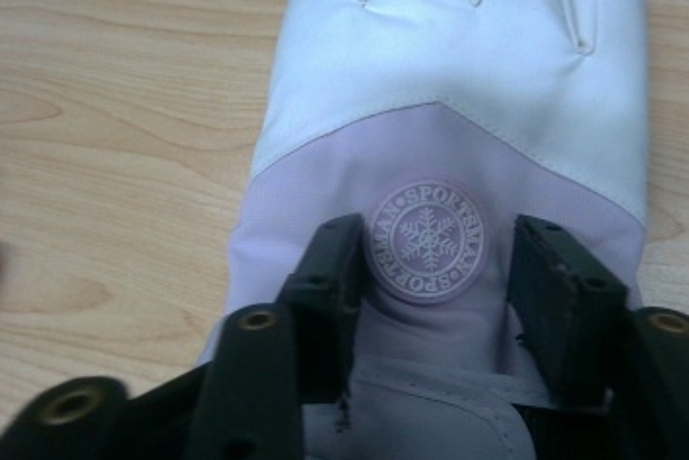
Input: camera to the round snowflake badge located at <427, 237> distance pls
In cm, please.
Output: 9.6cm
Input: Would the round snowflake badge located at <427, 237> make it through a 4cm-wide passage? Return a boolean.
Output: true
